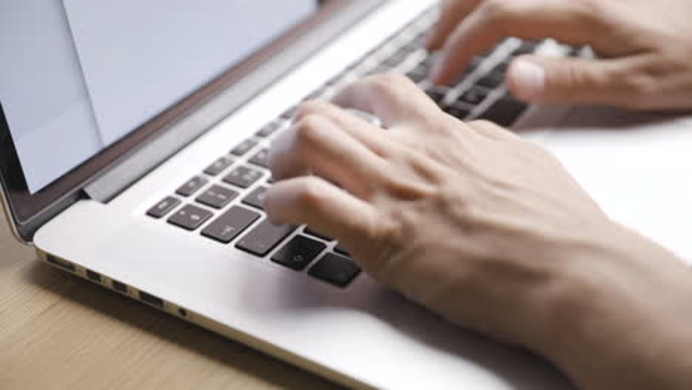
Question: How far does the black key at (231,223) sit from the laptop keyboard at (250,179) in cm? Answer in a sentence.
Answer: It's about 3 centimetres.

